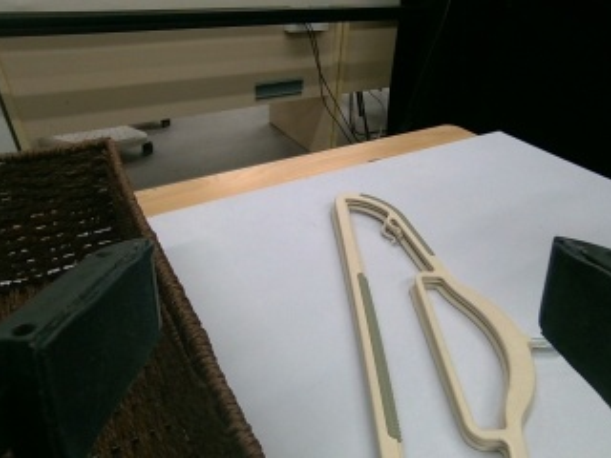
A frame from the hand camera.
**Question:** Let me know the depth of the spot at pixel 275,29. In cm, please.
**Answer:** 150.3

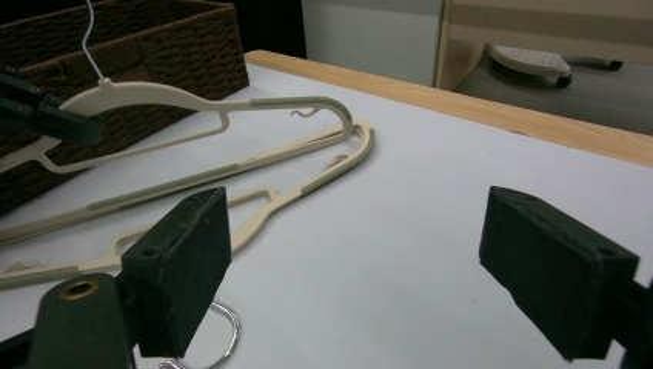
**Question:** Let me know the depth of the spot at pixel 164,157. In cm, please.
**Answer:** 40.4

